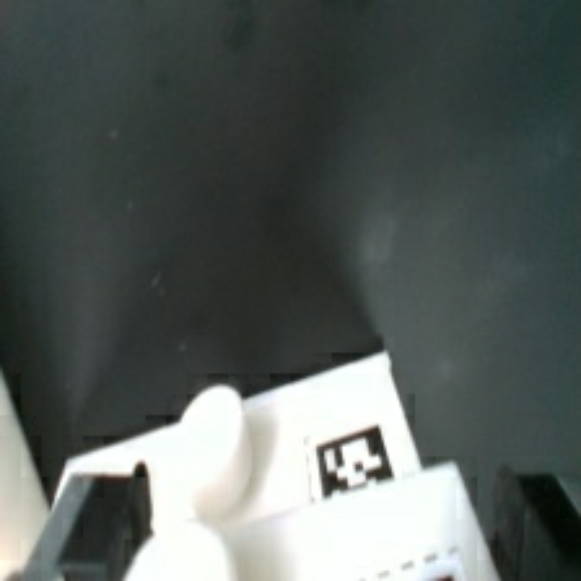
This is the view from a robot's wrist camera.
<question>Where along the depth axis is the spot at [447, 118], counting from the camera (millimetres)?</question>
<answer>126 millimeters</answer>
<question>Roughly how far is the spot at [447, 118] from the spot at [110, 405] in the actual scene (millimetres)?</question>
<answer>120 millimeters</answer>
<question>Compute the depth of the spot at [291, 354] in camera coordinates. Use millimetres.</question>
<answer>139 millimeters</answer>
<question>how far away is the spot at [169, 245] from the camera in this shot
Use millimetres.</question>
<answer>126 millimeters</answer>
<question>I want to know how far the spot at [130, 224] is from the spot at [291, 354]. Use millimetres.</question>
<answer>56 millimeters</answer>
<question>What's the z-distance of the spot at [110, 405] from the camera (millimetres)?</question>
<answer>136 millimeters</answer>
